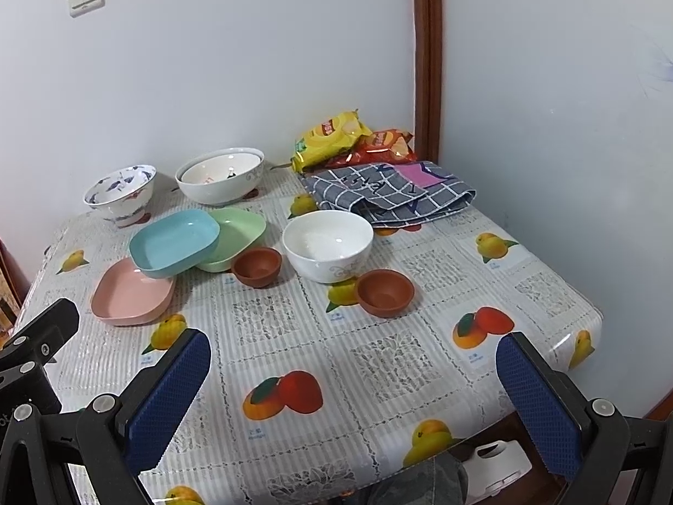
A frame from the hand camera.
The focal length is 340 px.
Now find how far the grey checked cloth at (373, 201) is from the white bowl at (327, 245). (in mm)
about 112mm
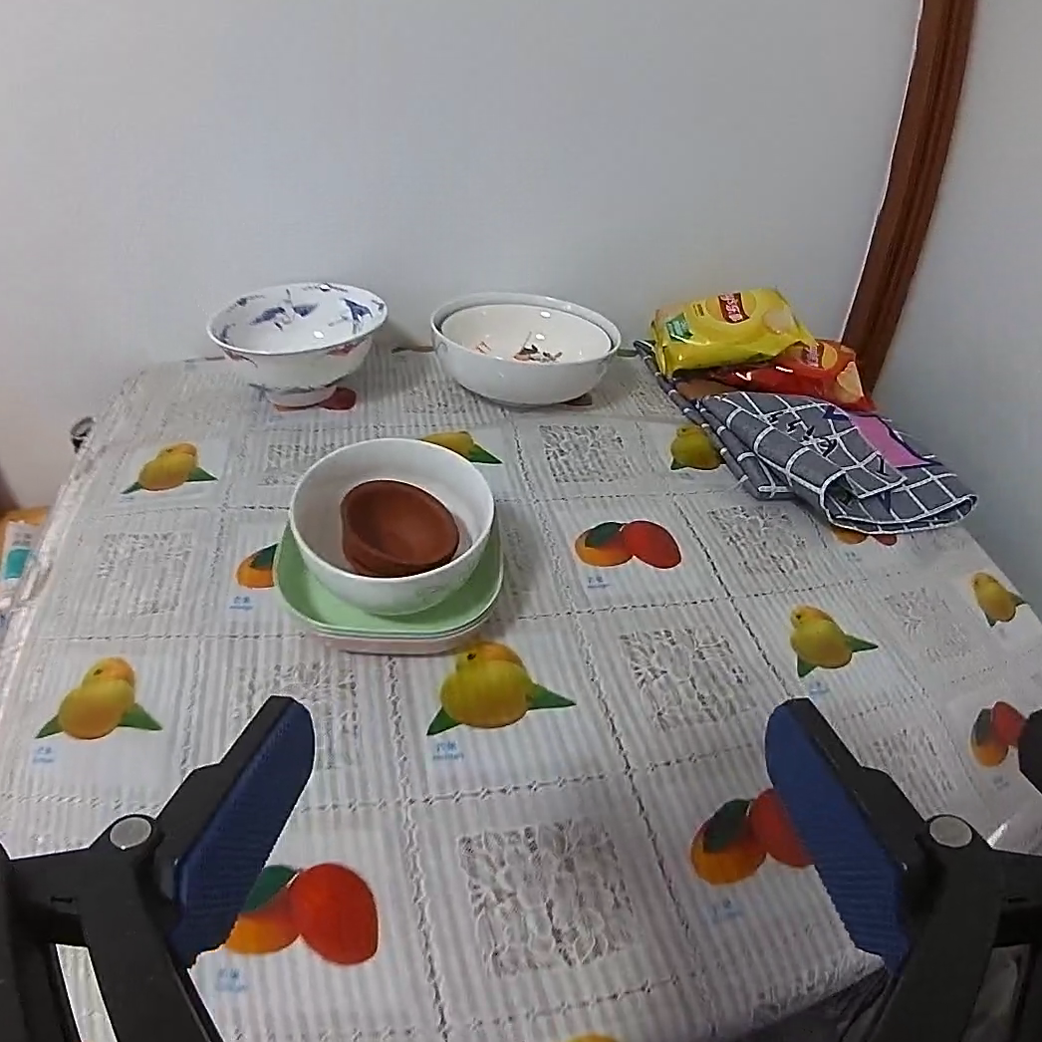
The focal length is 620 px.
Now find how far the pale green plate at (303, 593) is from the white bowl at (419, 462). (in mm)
about 114mm
